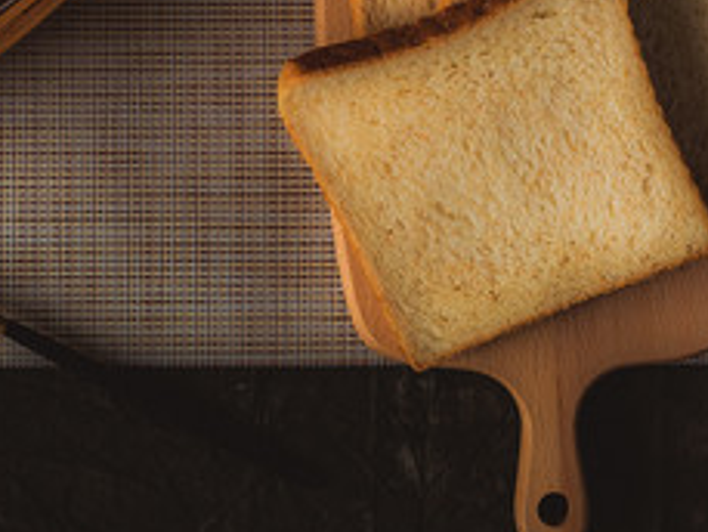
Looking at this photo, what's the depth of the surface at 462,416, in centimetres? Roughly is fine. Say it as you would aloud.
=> seventy-six centimetres
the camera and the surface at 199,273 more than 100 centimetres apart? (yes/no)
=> no
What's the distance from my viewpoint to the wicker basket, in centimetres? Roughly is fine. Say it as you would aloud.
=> sixty-eight centimetres
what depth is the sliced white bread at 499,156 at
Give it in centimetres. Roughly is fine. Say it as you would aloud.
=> seventy-one centimetres
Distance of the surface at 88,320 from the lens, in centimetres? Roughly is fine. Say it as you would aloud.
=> seventy-five centimetres
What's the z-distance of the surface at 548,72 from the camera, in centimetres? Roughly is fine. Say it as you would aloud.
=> seventy centimetres
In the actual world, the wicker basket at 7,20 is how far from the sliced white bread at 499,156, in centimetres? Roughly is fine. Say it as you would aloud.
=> seventeen centimetres
